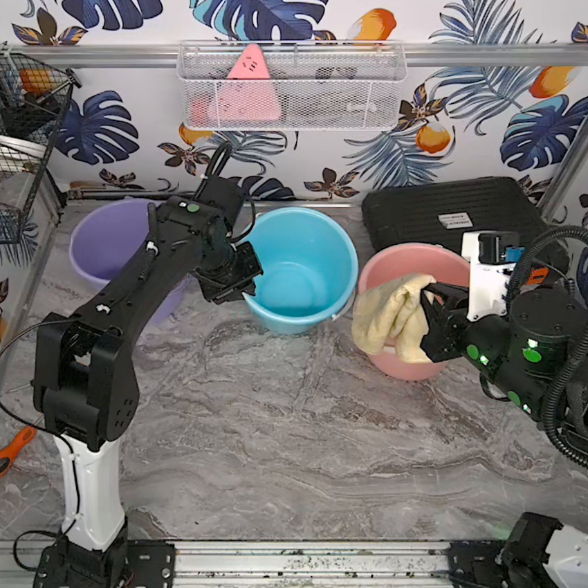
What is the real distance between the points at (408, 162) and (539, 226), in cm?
31.3
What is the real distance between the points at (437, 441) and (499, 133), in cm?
66.4
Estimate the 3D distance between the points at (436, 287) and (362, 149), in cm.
61.8
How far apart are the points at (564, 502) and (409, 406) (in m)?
0.27
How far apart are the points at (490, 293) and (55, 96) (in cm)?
83.0
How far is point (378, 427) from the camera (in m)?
0.90
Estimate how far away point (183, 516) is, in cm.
81.3
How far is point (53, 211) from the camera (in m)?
1.24
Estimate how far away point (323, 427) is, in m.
0.90
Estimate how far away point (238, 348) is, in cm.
100.0
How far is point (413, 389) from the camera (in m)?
0.95
